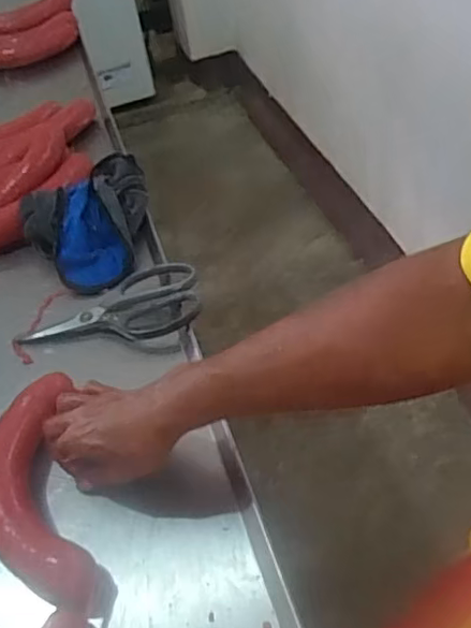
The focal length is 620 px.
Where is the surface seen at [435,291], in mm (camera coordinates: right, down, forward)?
(117, -13, 375)

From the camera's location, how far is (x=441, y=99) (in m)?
1.125

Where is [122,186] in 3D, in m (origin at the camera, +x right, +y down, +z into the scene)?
(-0.138, -0.154, 0.762)

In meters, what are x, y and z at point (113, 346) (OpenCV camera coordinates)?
(-0.130, 0.035, 0.653)

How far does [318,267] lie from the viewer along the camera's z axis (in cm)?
189.1

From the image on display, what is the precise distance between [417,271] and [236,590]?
0.266 metres

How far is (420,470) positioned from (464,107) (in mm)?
762

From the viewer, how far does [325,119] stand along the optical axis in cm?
173.8

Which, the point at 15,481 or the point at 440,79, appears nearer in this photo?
the point at 15,481

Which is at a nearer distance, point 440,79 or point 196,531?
point 196,531

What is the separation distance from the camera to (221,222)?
6.928 feet

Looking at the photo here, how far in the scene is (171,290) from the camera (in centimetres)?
66.0

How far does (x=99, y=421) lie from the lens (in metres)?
0.481

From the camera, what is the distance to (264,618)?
1.439 feet

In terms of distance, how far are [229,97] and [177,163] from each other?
62.5 centimetres

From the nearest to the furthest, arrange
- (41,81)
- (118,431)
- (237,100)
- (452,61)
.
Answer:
(118,431) → (452,61) → (41,81) → (237,100)

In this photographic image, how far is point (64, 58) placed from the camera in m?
1.203

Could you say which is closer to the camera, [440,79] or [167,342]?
[167,342]

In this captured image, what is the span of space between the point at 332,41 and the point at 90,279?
0.900m

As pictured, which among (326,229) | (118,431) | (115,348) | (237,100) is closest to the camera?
(118,431)

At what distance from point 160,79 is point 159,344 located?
2.293 metres

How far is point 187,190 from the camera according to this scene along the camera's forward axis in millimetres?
2155

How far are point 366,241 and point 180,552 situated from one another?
4.845 feet
